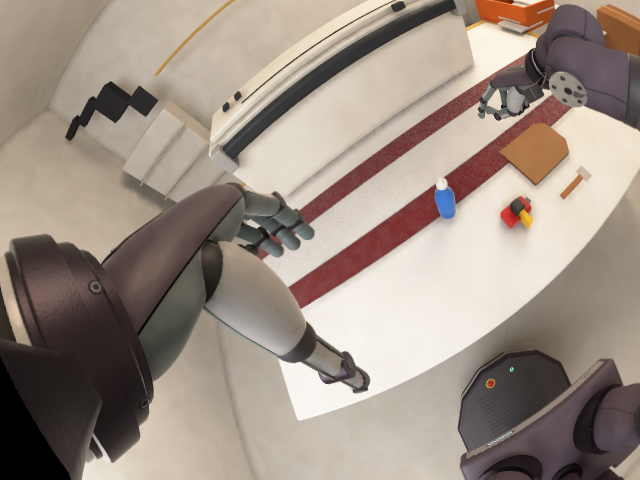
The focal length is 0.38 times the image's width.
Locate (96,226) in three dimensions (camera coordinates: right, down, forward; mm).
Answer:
(-2058, -124, 1606)

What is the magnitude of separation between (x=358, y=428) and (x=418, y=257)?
124.4 centimetres

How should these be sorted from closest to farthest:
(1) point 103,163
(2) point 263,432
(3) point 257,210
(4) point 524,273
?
(3) point 257,210 < (4) point 524,273 < (2) point 263,432 < (1) point 103,163

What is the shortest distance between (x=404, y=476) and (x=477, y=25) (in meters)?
3.128

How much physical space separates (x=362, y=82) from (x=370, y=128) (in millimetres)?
256

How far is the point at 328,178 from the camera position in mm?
1192

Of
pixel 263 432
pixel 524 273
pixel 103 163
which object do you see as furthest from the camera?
pixel 103 163

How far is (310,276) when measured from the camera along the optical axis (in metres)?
0.999

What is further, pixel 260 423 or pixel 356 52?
pixel 260 423

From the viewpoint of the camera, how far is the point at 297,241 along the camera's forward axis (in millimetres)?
224

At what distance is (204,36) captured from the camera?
171.6 centimetres

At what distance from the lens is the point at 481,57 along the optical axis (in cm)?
95.2

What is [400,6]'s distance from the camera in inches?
25.81

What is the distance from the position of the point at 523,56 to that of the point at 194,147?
2.839 metres

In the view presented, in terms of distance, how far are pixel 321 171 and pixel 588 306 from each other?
1773 mm

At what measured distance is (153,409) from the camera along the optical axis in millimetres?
1198

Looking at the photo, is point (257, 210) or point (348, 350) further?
point (348, 350)

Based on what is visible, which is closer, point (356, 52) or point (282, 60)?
point (356, 52)

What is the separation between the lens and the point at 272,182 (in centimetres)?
120.3

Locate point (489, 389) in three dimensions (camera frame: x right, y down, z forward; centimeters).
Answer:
(78.6, 69.3, 80.2)

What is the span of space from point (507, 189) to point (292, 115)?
909 millimetres

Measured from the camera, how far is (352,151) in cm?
118.0

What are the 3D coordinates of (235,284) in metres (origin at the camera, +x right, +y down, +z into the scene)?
(-0.029, 0.015, 0.079)
